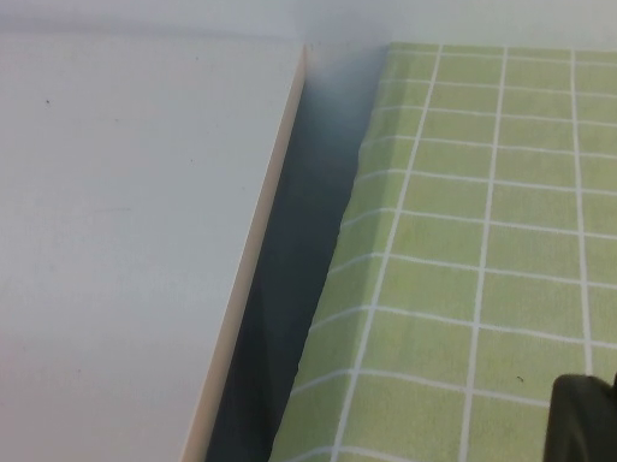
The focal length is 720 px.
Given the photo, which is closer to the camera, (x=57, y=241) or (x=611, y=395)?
(x=611, y=395)

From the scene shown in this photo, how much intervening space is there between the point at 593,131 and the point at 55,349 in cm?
34.2

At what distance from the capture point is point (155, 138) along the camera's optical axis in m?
0.500

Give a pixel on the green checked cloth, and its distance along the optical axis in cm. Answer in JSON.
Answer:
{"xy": [515, 247], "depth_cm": 37.3}

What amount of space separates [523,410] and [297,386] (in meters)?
0.095

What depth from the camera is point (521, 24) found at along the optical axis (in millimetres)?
555

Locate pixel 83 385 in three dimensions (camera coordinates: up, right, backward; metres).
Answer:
(-0.070, -0.101, -0.330)

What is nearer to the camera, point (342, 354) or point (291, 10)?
point (342, 354)

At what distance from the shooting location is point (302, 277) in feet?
2.534

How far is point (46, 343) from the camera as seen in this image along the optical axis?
13.84 inches

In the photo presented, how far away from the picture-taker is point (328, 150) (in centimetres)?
66.6

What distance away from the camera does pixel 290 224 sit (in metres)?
0.729

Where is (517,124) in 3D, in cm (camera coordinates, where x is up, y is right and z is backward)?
(6.9, 13.6, -47.3)

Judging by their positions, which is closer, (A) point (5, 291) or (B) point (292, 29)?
(A) point (5, 291)

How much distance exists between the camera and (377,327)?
33.1 cm

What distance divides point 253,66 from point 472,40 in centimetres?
17.3

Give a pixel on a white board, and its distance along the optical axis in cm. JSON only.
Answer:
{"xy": [82, 260], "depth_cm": 40.0}

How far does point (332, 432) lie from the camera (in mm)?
291

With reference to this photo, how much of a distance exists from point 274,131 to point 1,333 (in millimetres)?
227
